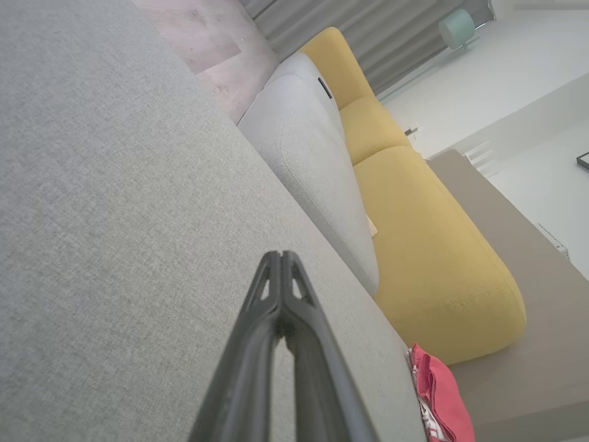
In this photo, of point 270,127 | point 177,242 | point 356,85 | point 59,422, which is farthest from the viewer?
point 356,85

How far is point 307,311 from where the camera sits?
0.247ft

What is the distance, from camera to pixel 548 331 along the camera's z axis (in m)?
0.897

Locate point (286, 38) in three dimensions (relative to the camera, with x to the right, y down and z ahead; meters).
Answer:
(-0.089, -2.035, 3.398)

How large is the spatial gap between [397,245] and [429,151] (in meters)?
1.227

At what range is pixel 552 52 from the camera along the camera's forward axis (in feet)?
6.759

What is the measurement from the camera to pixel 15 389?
10.8cm

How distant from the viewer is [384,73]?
3.549m

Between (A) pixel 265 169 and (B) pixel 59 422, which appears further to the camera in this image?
(A) pixel 265 169

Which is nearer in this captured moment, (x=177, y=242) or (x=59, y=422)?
(x=59, y=422)

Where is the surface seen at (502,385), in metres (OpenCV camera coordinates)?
(0.606, 0.480, 0.858)

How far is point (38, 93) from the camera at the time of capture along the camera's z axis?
0.174m

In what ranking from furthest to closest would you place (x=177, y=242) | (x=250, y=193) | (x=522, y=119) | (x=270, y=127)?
(x=522, y=119), (x=270, y=127), (x=250, y=193), (x=177, y=242)

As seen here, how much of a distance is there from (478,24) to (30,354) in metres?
4.324

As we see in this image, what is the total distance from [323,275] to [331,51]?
9.000 ft

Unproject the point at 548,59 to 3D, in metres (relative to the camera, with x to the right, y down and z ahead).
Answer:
(1.693, -1.077, 2.036)

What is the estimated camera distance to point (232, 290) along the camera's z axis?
234 mm

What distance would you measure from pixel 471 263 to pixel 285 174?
23.89 inches

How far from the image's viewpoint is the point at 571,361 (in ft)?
2.659

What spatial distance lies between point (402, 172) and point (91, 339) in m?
1.473

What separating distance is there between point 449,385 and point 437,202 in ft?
2.516

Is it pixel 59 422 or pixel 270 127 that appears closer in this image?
pixel 59 422

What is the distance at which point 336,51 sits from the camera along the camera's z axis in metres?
2.648
